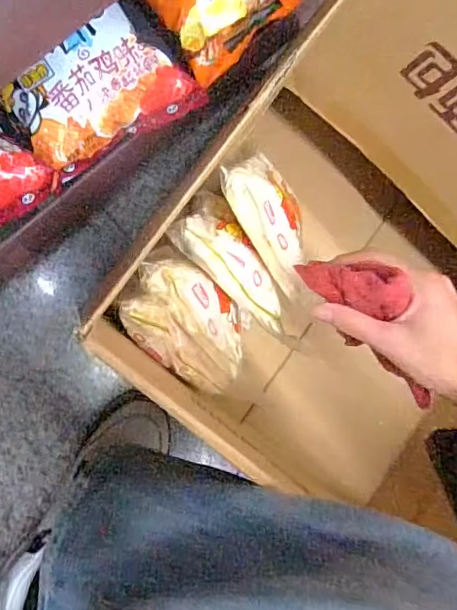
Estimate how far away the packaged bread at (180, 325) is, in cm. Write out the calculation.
Edges: (132, 279), (242, 362)
Physical size ≈ 13.2 cm
Size in the image = √((242 − 132)² + (362 − 279)²) = 138 px
Focal length ≈ 500 px
Depth = focal length × physical size ÷ size in the image = 500 × 13.2 ÷ 138 = 47.8 cm
